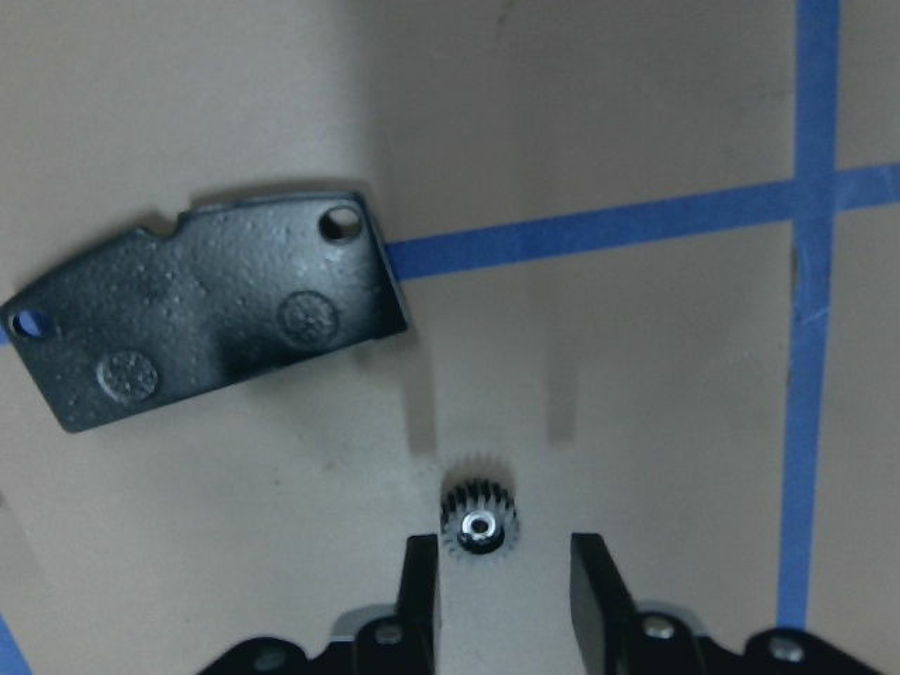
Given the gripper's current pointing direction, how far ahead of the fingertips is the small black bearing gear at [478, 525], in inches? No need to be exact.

1

